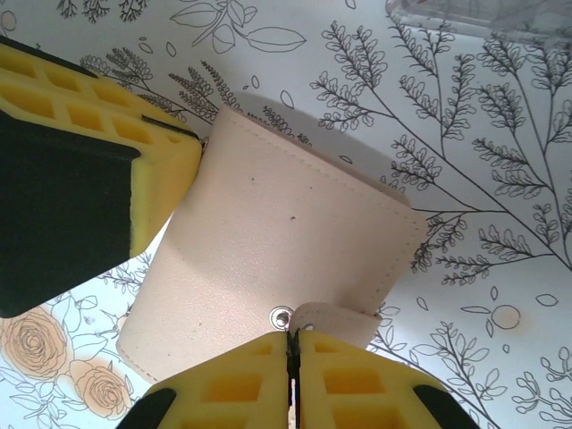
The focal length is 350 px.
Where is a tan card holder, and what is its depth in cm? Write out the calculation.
Position in the image: (279, 231)
Opposite edges: (165, 232), (372, 335)
Size in pixels = √((372 - 165)² + (335 - 232)²) = 231 px
Real size ≈ 8.0 cm
Distance from the camera = focal length × real size / size in pixels = 350 × 8.0 / 231 = 12.1 cm
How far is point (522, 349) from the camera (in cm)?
12.0
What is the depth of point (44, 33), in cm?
13.7
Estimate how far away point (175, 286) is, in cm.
12.5
